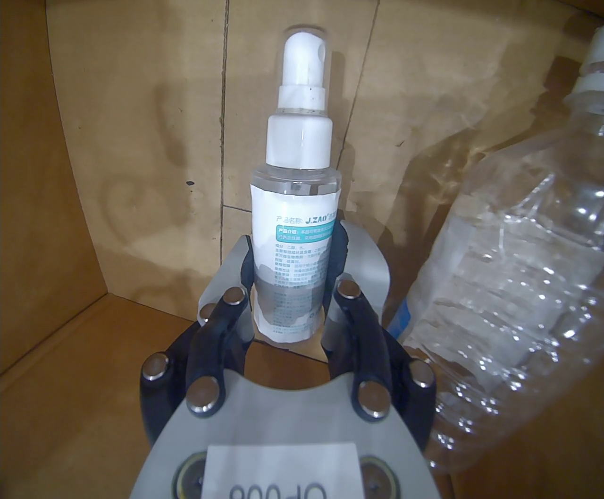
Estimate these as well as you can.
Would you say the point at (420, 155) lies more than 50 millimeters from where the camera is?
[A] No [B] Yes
[B]
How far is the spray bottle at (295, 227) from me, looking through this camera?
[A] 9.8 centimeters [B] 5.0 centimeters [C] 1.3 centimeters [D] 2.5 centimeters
[A]
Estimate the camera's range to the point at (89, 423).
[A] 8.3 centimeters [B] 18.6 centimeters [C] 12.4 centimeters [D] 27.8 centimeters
[C]
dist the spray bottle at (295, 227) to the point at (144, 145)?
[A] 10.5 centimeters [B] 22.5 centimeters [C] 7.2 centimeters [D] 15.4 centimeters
[A]
